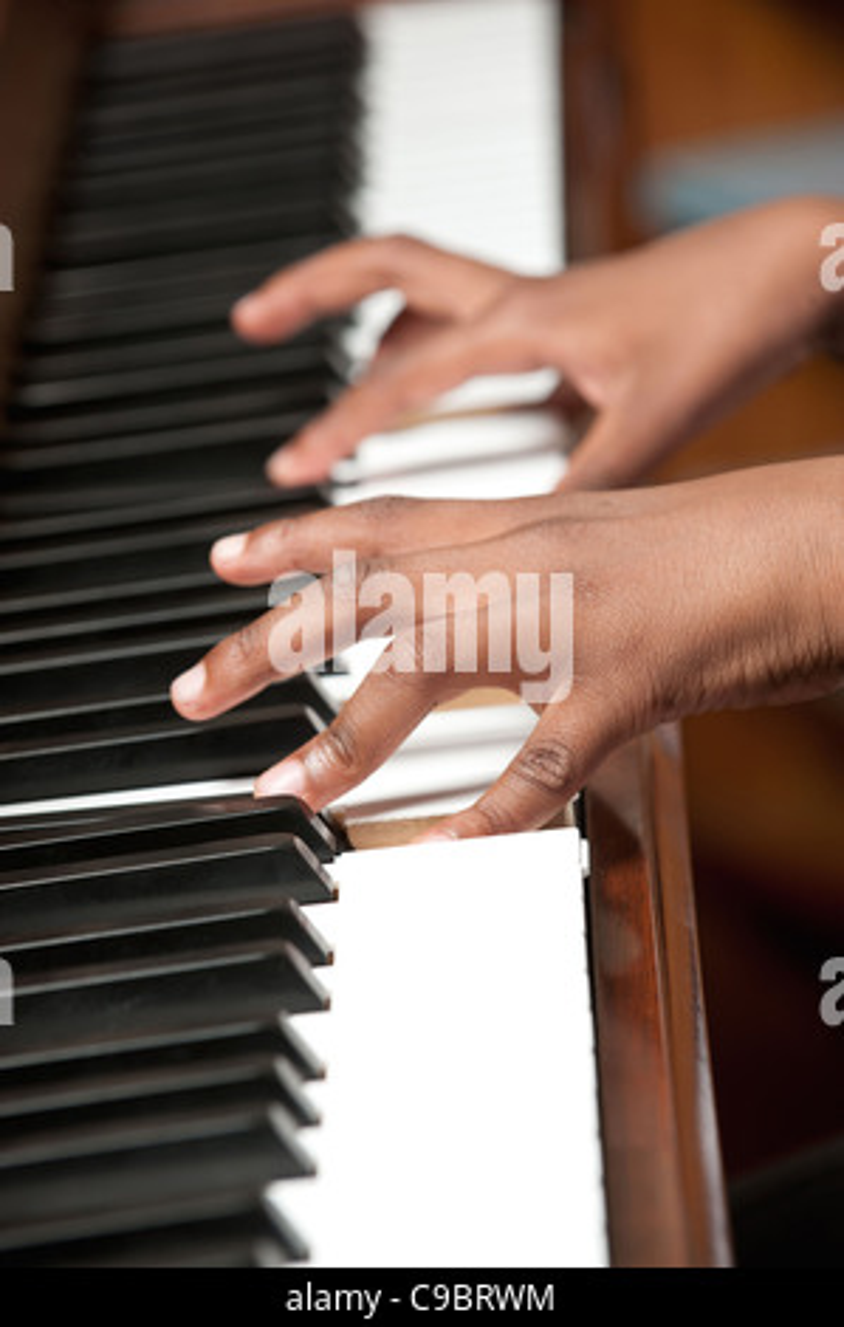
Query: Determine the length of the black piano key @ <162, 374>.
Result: 9.0 cm
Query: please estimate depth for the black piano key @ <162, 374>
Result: 71.2 cm
